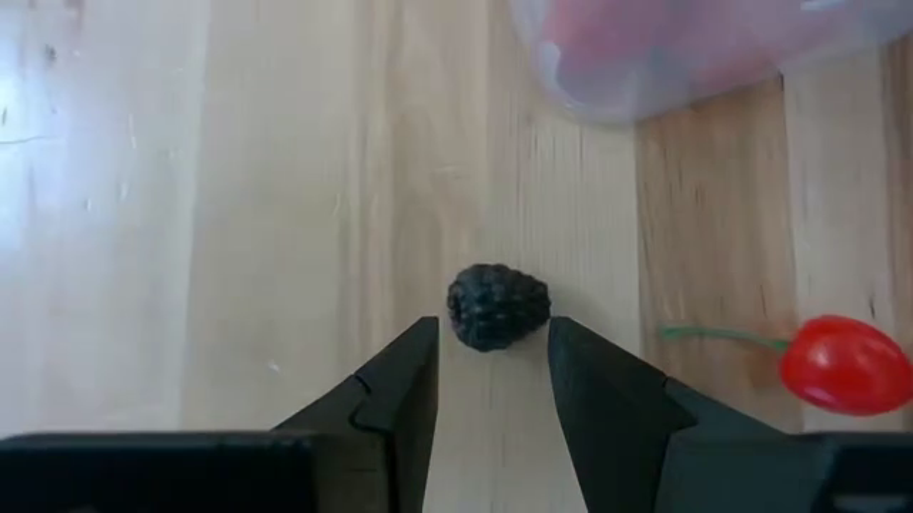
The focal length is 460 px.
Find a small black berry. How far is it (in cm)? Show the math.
Location: (498, 305)
Edges: (448, 307), (549, 307)
Apparent size = 549 - 448 = 101 px
Actual size ≈ 2.7 cm
Depth = focal length * actual size / apparent size = 460 * 2.7 / 101 = 12.3 cm
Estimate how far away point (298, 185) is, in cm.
13.8
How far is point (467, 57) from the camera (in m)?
0.14
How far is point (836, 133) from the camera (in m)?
0.13
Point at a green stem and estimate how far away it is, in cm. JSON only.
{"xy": [713, 332], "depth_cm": 12.6}
